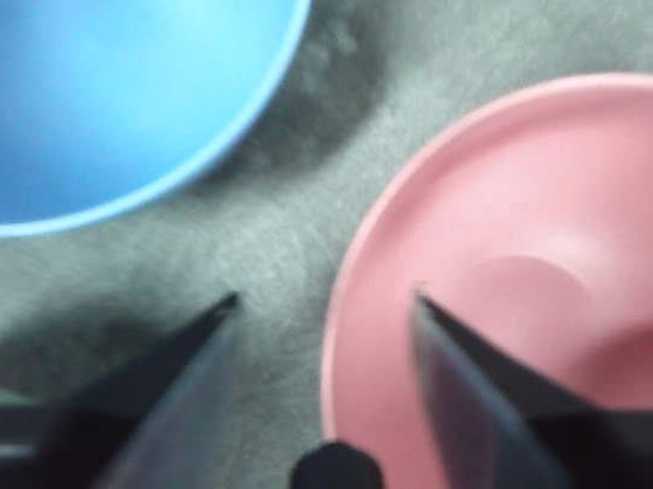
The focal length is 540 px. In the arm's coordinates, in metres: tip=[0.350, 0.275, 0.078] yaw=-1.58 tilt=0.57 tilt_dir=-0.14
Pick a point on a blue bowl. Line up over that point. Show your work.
Blue bowl: pixel (116, 47)
Where the gripper would land: (327, 304)
Offset right in the picture ≈ -0.073 m
Offset up in the picture ≈ 0.090 m
Picture right, in the arm's axes = (cos(yaw), sin(yaw)) = (cos(-1.58), sin(-1.58)) = (-0.009, -1.000)
Picture up, in the arm's axes = (-sin(yaw), cos(yaw)) = (1.000, -0.009)
Move = offset right · picture right + offset up · picture up = -0.073 · (-0.009, -1.000) + 0.090 · (1.000, -0.009) = (0.091, 0.072) m
Goal = tip + move = (0.350, 0.275) + (0.091, 0.072) = (0.441, 0.347) m
Distance to move = √(0.091² + 0.072²) = 0.116 m
Lined up to begin with (within 0.02 m)? 0.116 ≥ 0.02, so no
